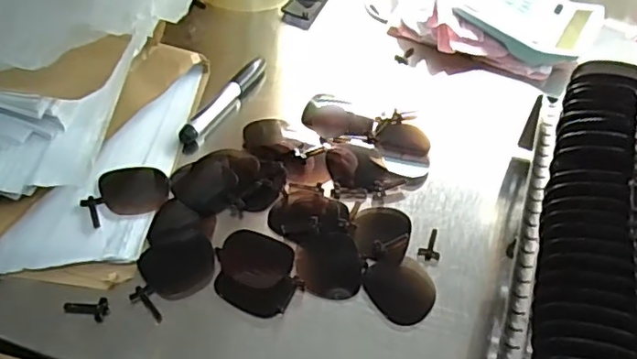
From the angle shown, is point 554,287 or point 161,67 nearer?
point 554,287

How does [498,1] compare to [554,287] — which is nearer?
[554,287]

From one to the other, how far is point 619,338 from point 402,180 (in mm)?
232

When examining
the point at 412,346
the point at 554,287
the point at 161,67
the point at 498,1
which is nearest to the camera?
the point at 554,287

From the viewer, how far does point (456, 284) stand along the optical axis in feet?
1.464

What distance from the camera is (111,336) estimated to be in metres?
0.399

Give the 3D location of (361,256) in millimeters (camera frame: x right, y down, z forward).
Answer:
(33, 59, 453)

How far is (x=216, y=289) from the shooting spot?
0.429 meters

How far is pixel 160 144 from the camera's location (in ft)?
1.742

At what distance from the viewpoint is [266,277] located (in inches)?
17.25

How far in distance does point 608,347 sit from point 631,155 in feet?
0.571

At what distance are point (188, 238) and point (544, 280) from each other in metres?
0.307

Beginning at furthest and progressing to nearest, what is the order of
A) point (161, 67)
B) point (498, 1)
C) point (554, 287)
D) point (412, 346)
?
point (498, 1)
point (161, 67)
point (412, 346)
point (554, 287)

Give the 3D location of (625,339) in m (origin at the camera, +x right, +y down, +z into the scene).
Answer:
(0.158, 0.082, 0.305)

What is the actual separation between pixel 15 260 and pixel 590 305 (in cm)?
38.2

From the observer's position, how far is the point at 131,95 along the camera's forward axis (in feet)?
1.767

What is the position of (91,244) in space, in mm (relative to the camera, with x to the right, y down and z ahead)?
(-168, 48, 442)

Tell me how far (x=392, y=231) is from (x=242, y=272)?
123mm

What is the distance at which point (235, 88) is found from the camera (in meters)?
0.574

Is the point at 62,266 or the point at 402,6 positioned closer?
the point at 62,266

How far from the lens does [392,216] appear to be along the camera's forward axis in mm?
482

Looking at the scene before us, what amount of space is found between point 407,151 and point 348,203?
0.090 metres

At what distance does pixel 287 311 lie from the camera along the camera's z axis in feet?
1.385
